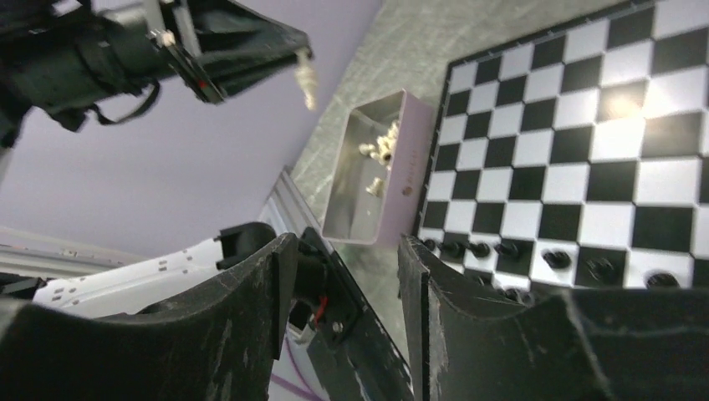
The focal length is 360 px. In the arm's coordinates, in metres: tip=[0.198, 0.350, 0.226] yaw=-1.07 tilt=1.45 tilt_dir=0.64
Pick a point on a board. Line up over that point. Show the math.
Board: at (567, 175)
Where the gripper would land: (557, 313)
Offset right in the picture ≈ 0.036 m
Offset up in the picture ≈ 0.101 m
Picture right, in the arm's axes = (cos(yaw), sin(yaw)) = (cos(-1.07), sin(-1.07)) = (0.480, -0.877)
Picture up, in the arm's axes = (-sin(yaw), cos(yaw)) = (0.877, 0.480)
Move = offset right × picture right + offset up × picture up = 0.036 × (0.480, -0.877) + 0.101 × (0.877, 0.480) = (0.106, 0.017) m
Goal = tip + move = (0.198, 0.350) + (0.106, 0.017) = (0.304, 0.367) m
Distance to move = √(0.106² + 0.017²) = 0.107 m
Lined up before moving (within 0.02 m)? 0.107 ≥ 0.02, so no
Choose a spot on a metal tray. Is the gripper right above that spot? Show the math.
Metal tray: at (368, 220)
Where the gripper would land: (557, 313)
Offset right in the picture ≈ -0.214 m
Offset up in the picture ≈ 0.157 m
Picture right, in the arm's axes = (cos(yaw), sin(yaw)) = (cos(-1.07), sin(-1.07)) = (0.480, -0.877)
Picture up, in the arm's axes = (-sin(yaw), cos(yaw)) = (0.877, 0.480)
Move = offset right × picture right + offset up × picture up = -0.214 × (0.480, -0.877) + 0.157 × (0.877, 0.480) = (0.035, 0.263) m
Goal = tip + move = (0.198, 0.350) + (0.035, 0.263) = (0.233, 0.613) m
Distance to move = √(0.035² + 0.263²) = 0.265 m
Lined up (within 0.02 m)? 0.265 ≥ 0.02, so no
